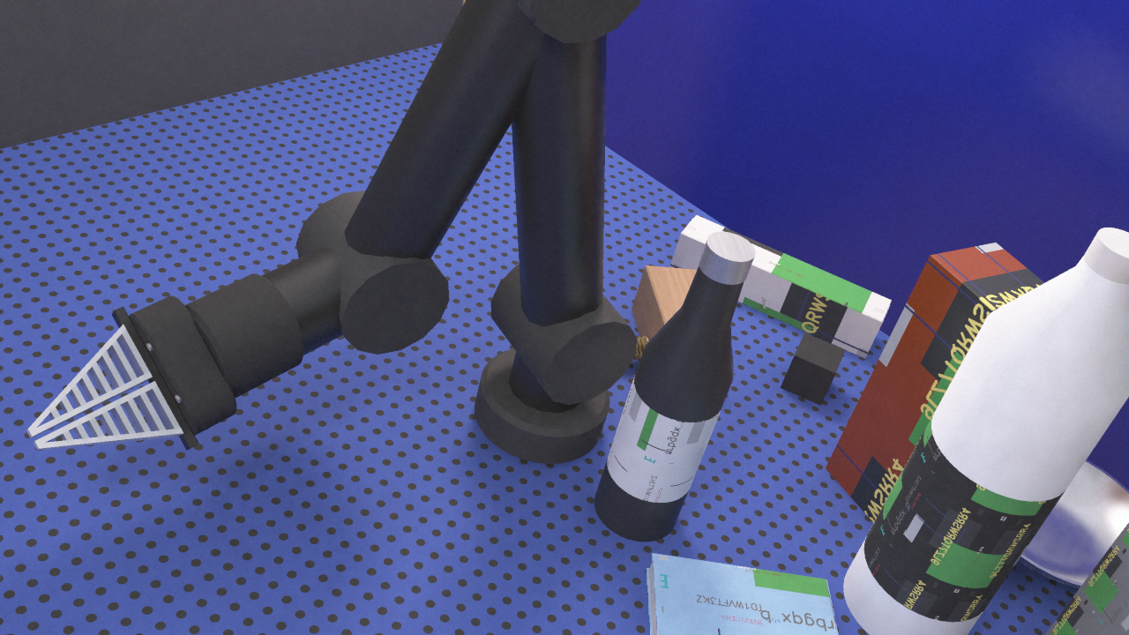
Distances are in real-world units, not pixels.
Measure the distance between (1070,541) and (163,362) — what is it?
672 millimetres

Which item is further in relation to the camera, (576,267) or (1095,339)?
(576,267)

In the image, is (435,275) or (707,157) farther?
(707,157)

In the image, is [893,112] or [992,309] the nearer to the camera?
[992,309]

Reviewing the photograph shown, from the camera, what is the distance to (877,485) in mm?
880

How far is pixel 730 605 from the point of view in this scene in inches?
30.61

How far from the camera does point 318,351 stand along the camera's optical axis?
0.91 m

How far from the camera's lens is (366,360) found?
0.91m

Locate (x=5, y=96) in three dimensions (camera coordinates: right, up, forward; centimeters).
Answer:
(-46.4, 18.3, 99.6)

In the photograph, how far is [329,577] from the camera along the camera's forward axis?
74.8cm

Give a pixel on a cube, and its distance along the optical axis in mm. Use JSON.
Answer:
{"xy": [812, 369], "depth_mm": 971}

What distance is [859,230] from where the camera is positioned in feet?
4.72

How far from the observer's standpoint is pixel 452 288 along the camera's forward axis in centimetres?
100.3

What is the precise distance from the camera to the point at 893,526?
2.526 feet

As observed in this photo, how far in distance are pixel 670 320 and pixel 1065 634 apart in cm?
33.8

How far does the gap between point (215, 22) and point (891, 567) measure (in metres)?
0.76

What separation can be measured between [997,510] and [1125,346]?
12.3 centimetres

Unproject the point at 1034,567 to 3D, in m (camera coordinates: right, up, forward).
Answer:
(0.334, -0.178, 0.853)
